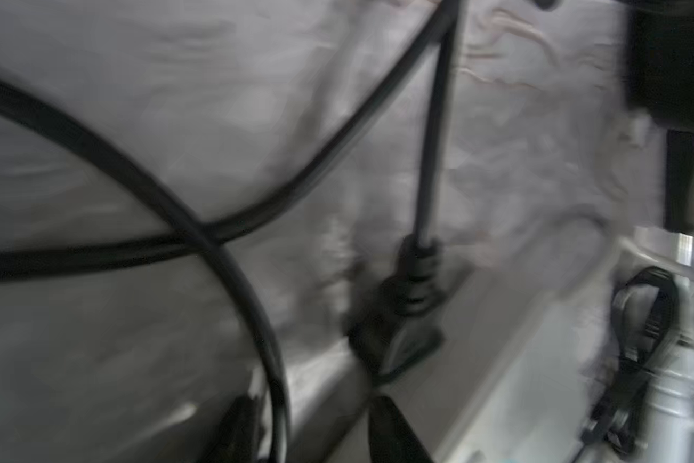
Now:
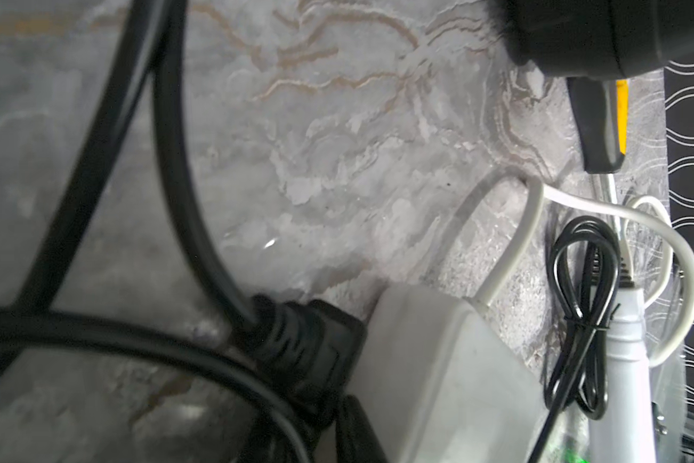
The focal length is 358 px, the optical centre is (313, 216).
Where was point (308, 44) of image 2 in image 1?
[488, 45]
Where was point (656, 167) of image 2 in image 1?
out of view
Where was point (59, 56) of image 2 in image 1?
[349, 11]
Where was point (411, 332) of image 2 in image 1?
[514, 297]
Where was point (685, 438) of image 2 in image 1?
out of view
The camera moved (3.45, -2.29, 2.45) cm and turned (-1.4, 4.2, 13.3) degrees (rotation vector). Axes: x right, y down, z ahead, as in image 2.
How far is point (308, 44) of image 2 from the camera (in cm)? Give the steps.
Match in image 1: (488, 45)
Lens distortion: small, but non-square pixels can throw off triangulation
Depth by eye ≈ 9.0 cm
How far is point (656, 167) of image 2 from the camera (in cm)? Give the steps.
Match in image 1: out of view, so can't triangulate
Depth by eye ≈ 34.6 cm
